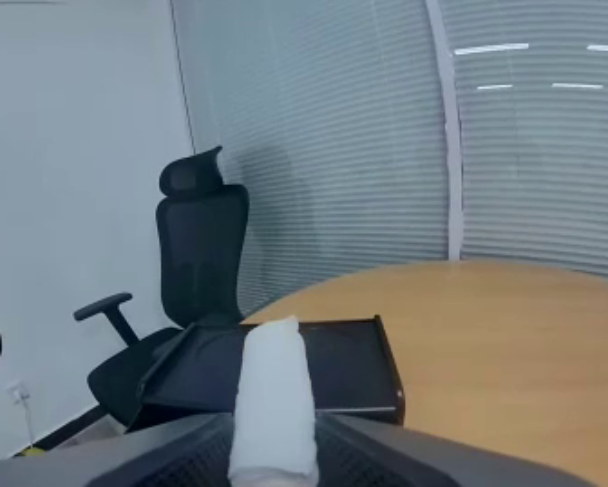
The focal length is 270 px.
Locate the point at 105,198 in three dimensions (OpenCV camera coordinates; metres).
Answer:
(-0.881, -0.230, 1.062)

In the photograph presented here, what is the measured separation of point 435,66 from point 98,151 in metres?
1.30

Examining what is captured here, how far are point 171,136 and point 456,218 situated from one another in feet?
4.08

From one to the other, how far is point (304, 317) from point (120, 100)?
4.265ft

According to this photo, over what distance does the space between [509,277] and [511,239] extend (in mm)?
157

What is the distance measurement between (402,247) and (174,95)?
1.23m

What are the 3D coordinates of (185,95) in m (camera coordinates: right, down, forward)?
(-0.553, -0.737, 1.206)

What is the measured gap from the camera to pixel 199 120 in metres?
1.20

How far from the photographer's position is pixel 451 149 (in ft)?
2.26

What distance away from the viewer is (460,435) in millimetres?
208

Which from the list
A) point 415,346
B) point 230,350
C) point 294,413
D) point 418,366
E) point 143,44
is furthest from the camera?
point 143,44

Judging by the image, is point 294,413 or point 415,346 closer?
point 294,413

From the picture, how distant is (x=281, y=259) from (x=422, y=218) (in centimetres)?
57.5

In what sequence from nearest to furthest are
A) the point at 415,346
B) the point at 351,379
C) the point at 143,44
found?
1. the point at 351,379
2. the point at 415,346
3. the point at 143,44

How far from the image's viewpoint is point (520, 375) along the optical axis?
27.0 centimetres

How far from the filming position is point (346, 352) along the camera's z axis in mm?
258

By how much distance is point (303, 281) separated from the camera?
109.5cm

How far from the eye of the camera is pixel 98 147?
1022 mm

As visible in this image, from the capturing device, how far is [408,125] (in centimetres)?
75.1

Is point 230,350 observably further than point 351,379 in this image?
Yes

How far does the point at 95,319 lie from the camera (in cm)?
104.7

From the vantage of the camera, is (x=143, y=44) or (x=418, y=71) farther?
(x=143, y=44)

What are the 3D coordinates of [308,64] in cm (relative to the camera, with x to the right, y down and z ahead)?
(2.5, -59.8, 85.8)
